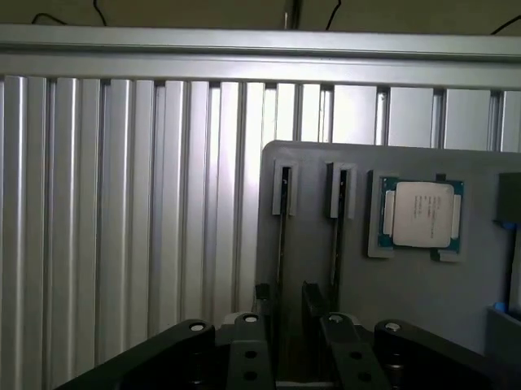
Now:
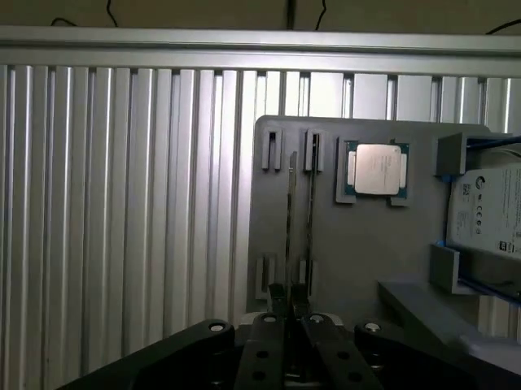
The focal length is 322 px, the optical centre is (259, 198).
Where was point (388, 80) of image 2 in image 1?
[434, 95]
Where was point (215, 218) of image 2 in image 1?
[210, 271]
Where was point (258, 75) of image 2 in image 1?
[266, 87]
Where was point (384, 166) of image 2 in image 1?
[432, 211]
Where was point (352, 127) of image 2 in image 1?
[389, 159]
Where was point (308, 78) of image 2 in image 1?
[330, 92]
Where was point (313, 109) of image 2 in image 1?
[337, 131]
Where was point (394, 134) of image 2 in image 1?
[444, 168]
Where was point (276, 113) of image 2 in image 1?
[290, 137]
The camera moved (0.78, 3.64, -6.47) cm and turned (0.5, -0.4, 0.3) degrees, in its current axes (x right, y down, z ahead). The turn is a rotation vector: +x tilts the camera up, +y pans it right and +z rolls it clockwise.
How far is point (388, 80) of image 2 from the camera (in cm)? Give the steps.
Match in image 1: (434, 95)
Lens distortion: small
With the camera's turn undone = (434, 95) rotated by (-0.5, 0.4, -0.3) degrees = (436, 97)
Shift in x = 436 - 388 = 48 px
Pixels from centre = 436 - 259 = 177 px
Depth = (focal length * move right - pixels from centre * move ahead) / shift = (322 * 0.78 - 177 * (-6.47)) / 48 = (251.16 - (-1145.19)) / 48 = 1396.35 / 48 = 29.1 cm
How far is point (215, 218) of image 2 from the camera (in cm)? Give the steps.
Match in image 1: (210, 271)
Lens distortion: small
With the camera's turn undone = (210, 271) rotated by (-0.5, 0.4, -0.3) degrees = (213, 274)
Shift in y = 274 - 218 = 56 px
Pixels from centre = 274 - 198 = 76 px
Depth = (focal length * move down - pixels from centre * move ahead) / shift = (322 * 3.64 - 76 * (-6.47)) / 56 = (1172.08 - (-491.72)) / 56 = 1663.8 / 56 = 29.7 cm
